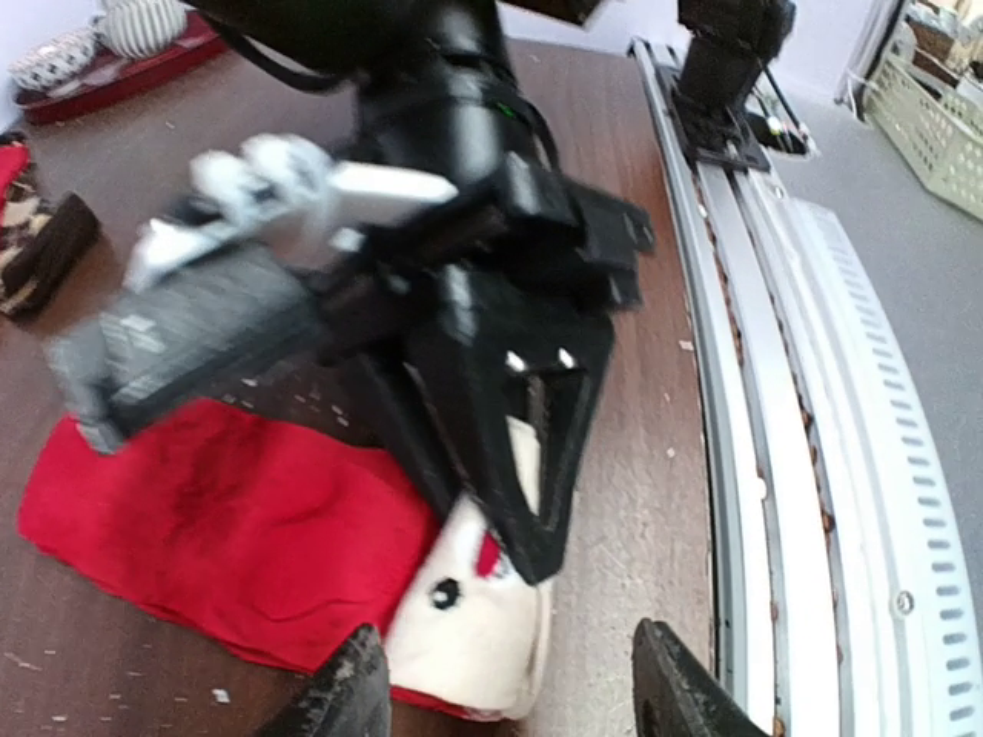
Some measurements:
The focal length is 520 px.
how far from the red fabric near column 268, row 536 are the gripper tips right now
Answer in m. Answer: approx. 0.092 m
